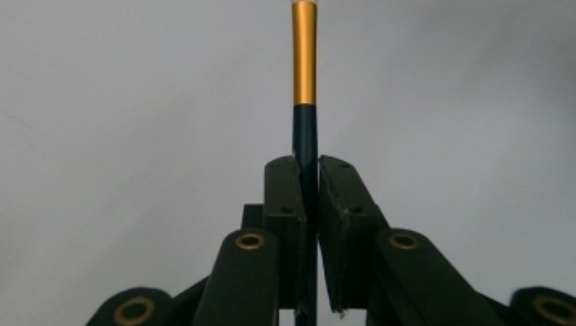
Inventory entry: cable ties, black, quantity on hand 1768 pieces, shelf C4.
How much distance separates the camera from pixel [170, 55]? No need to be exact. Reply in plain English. Measured from the camera, pixel [170, 55] is 10 inches away.
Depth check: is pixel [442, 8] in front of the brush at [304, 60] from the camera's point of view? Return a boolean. false
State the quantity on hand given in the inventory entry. 1768 pieces
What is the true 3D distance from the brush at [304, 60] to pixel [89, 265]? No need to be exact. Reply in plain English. In the real scene, the brush at [304, 60] and pixel [89, 265] are separated by 6 inches, point to point.
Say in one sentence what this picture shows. A dark gripper holds a slim black and gold stick-like object upright against a plain grey background.
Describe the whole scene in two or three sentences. Two black gripper fingers reach up from the bottom of the view, with brass-coloured rings at their joints. Between them is a thin upright object with a dark lower part and a shiny gold section above. The background is a plain, pale grey surface with nothing else on it.
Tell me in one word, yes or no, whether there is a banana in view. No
